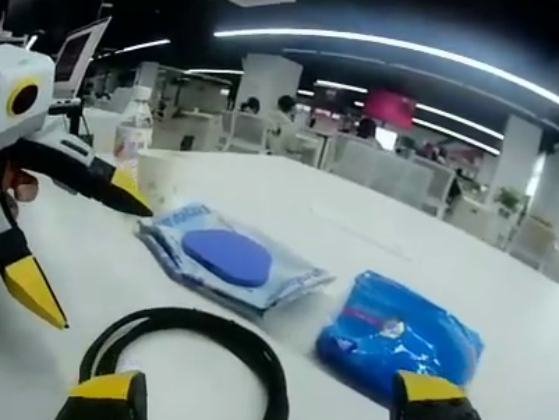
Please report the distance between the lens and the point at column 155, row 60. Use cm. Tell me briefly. Estimated at 456 cm.
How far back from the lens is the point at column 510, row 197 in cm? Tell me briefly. Roughly 276 cm from the viewpoint.
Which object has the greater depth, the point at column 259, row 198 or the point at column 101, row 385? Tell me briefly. The point at column 259, row 198 is deeper.
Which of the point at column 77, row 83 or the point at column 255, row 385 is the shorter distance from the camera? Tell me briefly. The nearer one is the point at column 255, row 385.
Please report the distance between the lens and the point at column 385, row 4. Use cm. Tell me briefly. Somewhere near 258 cm.
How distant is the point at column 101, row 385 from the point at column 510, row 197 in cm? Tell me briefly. Somewhere around 392 cm.
